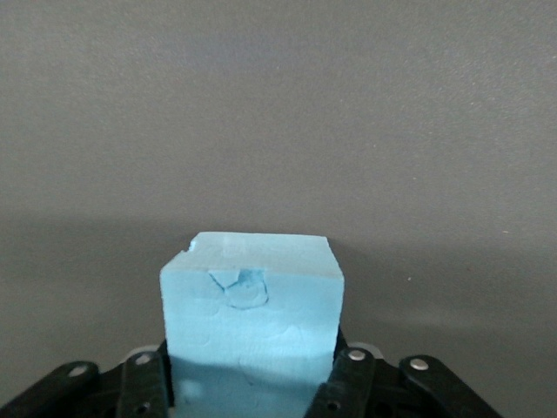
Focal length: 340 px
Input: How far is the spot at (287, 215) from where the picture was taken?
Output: 0.175 m.
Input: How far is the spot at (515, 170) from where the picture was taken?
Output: 0.169 m.
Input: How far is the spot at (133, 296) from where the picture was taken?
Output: 0.183 m.
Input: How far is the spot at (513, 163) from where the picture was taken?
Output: 0.169 m.
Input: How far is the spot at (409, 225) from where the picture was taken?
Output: 0.174 m.
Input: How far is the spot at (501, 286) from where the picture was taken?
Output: 0.178 m.
